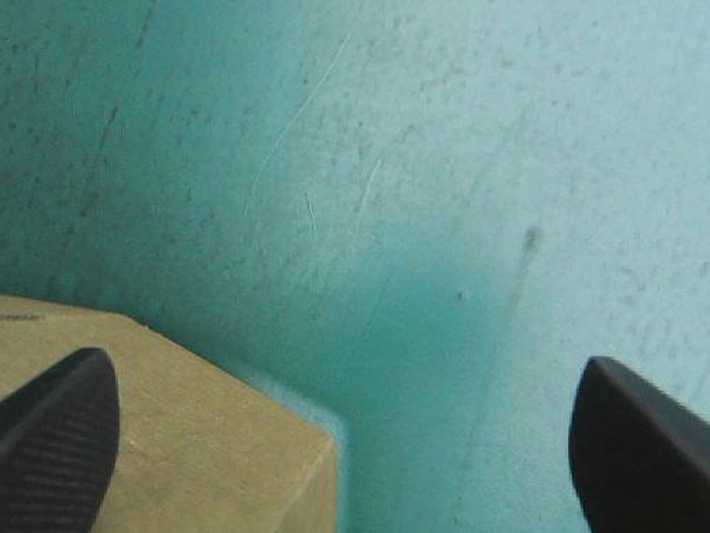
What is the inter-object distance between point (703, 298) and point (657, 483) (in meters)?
0.215

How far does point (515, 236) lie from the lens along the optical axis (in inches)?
11.53

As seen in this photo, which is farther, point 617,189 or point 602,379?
point 617,189

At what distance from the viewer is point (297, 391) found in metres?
0.302

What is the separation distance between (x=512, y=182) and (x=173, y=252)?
15.0cm

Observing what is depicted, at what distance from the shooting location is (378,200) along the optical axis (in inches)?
11.72

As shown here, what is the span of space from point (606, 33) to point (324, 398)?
7.68 inches

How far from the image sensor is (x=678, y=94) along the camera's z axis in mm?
287

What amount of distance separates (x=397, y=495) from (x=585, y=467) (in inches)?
7.55

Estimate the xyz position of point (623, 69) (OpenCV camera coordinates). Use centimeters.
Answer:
(11.2, -8.2, 28.9)

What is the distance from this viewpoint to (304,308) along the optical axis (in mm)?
302

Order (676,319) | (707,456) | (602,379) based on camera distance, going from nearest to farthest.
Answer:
(707,456), (602,379), (676,319)

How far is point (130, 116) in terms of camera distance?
0.308 m

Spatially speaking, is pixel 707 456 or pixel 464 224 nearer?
pixel 707 456

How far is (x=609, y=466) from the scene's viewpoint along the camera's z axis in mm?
111

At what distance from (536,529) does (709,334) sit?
105 millimetres

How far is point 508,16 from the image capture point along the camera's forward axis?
29.3 cm

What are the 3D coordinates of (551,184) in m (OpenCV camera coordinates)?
(0.082, -0.034, 0.292)

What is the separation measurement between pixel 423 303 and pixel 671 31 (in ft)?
0.499

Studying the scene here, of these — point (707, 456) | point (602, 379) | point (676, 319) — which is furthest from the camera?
point (676, 319)

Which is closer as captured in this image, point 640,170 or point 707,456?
point 707,456

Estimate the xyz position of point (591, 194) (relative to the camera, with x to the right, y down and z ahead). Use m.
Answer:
(0.098, -0.030, 0.290)

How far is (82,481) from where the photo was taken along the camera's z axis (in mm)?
109
